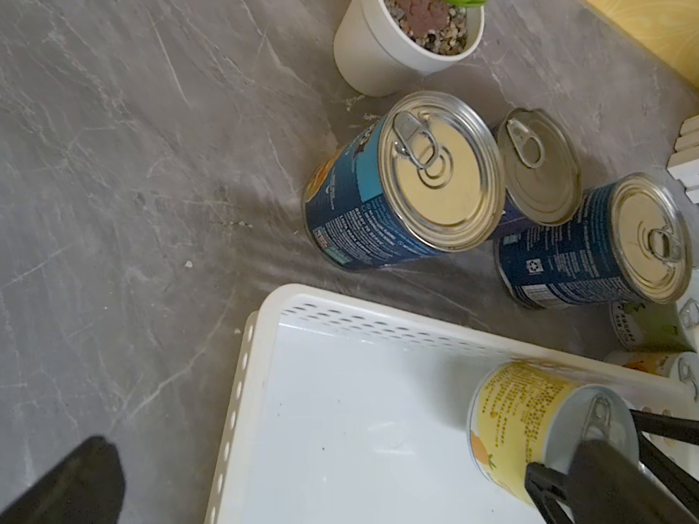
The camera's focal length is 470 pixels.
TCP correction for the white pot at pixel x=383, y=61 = right: 3.3 centimeters and up: 1.8 centimeters
